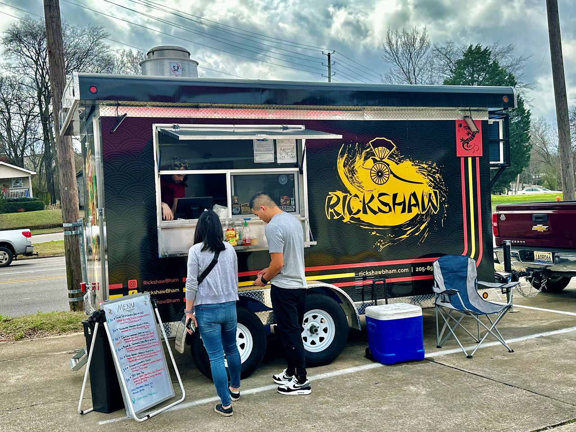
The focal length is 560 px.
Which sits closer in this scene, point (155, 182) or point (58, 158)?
point (155, 182)

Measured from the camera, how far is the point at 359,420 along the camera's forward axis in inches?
167

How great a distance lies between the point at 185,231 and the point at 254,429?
2126 mm

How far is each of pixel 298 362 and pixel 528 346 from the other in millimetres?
2809

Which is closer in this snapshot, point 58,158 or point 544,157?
point 58,158

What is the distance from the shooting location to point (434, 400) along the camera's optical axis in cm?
457

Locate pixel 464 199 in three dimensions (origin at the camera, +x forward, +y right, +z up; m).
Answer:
(6.52, 2.05, 0.19)

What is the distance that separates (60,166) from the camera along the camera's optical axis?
8.84 metres

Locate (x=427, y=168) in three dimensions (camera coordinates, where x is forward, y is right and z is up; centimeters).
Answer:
(636, 158, 54)

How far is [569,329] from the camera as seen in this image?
6777mm

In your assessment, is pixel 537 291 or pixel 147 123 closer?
pixel 147 123

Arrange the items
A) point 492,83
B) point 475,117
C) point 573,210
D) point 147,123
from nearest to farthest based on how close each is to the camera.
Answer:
point 147,123 → point 475,117 → point 573,210 → point 492,83

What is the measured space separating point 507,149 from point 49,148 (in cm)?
4252

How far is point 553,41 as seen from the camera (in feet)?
40.1

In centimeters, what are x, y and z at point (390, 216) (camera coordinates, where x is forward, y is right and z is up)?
(619, 113, 0)

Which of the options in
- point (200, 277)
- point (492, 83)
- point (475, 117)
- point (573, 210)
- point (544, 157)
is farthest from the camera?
point (544, 157)

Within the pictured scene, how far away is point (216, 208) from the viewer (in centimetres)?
572

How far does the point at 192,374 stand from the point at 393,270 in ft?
7.96

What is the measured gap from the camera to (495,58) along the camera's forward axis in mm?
37719

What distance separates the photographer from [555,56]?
12.3m

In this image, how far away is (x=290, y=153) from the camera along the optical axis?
5.89 meters

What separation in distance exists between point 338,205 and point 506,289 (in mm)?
2293

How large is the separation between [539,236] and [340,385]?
4720mm
